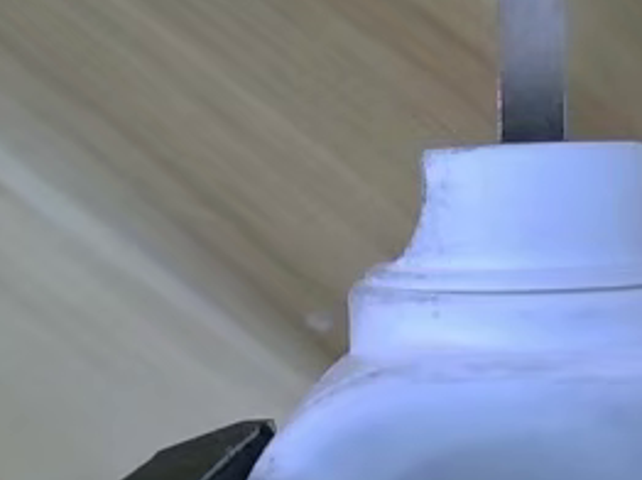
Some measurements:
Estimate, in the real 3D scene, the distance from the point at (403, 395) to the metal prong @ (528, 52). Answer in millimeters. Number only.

37

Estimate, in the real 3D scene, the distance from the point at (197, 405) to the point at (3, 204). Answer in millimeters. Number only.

40

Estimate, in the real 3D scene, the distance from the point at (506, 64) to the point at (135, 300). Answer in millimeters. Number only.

70

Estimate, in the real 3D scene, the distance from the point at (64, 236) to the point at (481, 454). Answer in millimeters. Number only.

85

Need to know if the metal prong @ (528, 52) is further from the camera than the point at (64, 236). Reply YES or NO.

NO.

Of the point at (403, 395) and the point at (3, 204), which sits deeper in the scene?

point at (3, 204)

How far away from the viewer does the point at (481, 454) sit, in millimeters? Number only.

76

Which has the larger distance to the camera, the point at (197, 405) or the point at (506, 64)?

point at (197, 405)

